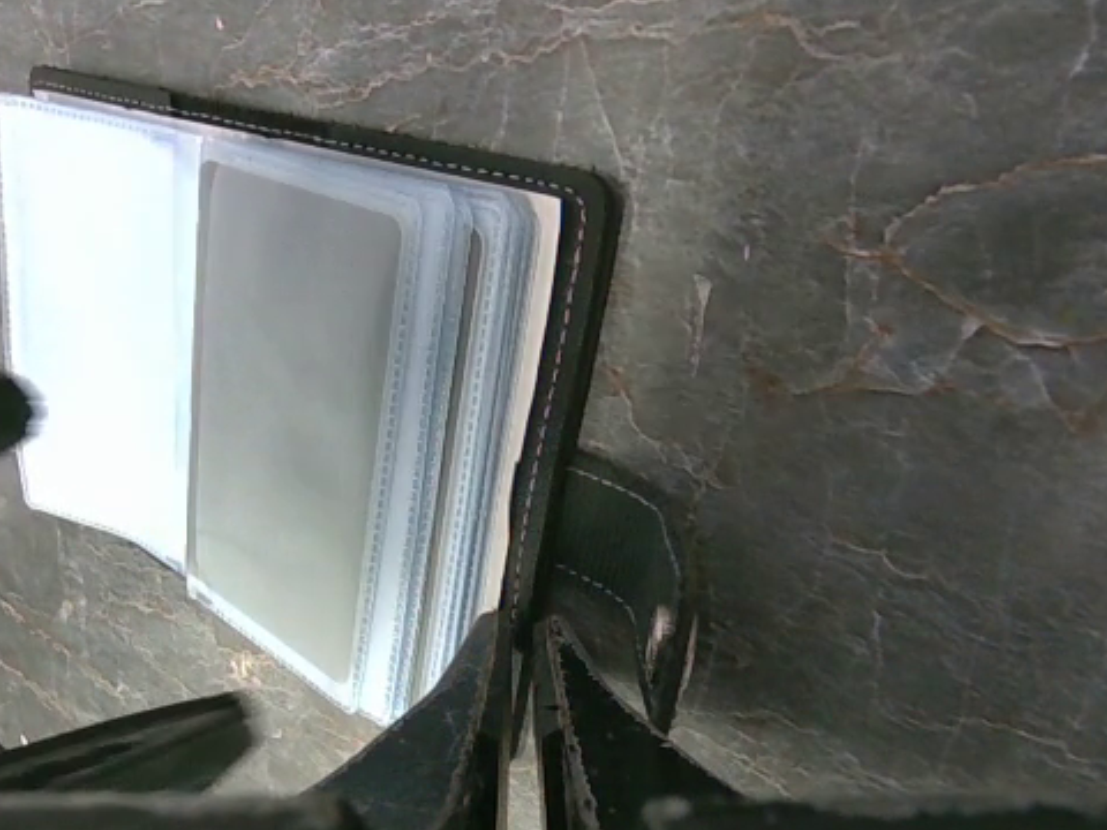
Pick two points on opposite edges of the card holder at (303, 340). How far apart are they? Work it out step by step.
Real size ~ 9.9 cm
Edges: (219, 611), (314, 122)
Apparent size = sqrt((314 - 219)**2 + (611 - 122)**2) = 498 px
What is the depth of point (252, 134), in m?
0.166
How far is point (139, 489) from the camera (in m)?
0.202
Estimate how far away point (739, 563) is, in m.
0.130
